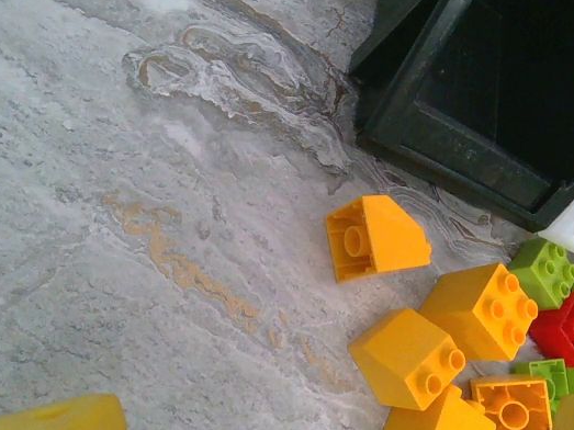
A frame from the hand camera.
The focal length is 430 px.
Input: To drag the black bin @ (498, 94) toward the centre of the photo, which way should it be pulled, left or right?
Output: left
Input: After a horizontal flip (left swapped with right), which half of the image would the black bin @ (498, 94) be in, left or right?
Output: left
